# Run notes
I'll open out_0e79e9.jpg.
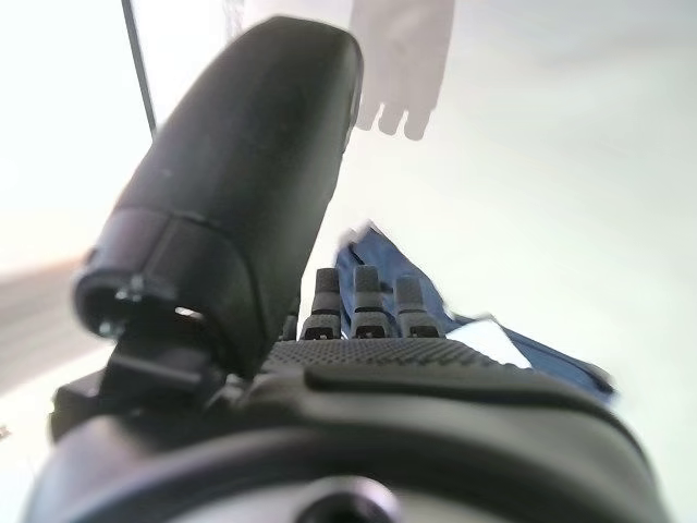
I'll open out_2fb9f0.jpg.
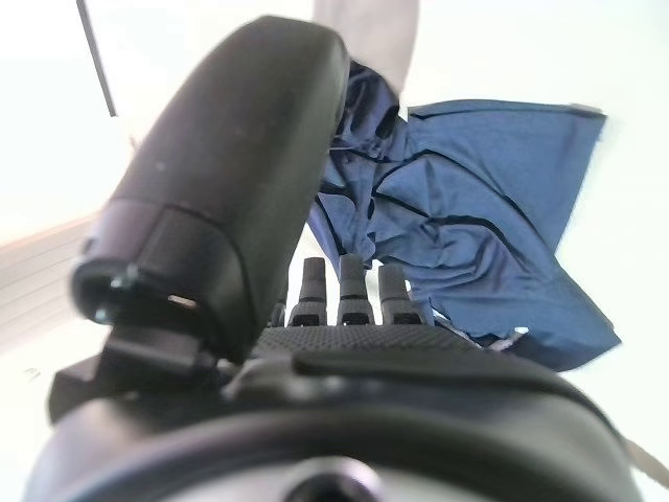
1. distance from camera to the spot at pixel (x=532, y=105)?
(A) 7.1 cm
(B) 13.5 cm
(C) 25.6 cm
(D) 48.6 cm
C
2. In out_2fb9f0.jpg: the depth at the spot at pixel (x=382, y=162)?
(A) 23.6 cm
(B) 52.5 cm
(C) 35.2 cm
C
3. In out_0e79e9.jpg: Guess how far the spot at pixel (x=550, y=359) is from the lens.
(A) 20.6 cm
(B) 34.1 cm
B
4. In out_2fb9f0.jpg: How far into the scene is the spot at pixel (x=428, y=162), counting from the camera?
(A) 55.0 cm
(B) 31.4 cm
B
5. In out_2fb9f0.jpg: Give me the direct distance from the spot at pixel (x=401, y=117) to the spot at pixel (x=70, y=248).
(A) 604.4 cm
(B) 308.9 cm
B
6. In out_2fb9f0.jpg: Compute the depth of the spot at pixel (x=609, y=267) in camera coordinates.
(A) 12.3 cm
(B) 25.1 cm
B
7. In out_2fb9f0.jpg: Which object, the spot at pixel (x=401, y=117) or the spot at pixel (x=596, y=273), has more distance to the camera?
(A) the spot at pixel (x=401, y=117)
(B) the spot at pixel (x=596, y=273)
A
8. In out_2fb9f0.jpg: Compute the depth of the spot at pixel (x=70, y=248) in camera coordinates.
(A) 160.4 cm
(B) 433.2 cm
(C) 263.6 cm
C
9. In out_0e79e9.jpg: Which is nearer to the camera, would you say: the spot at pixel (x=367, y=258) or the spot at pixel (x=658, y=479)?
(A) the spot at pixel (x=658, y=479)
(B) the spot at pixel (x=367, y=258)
A
